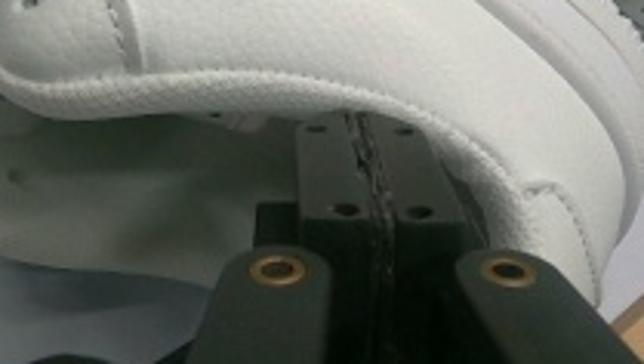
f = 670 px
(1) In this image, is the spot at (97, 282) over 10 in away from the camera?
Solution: No.
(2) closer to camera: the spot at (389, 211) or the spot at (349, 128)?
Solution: spot at (389, 211)
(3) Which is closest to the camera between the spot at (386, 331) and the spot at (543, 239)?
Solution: spot at (386, 331)
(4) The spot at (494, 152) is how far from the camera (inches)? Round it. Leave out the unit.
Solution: 4
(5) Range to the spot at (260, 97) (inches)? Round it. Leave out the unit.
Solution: 4
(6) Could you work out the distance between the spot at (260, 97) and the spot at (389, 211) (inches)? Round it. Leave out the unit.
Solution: 1
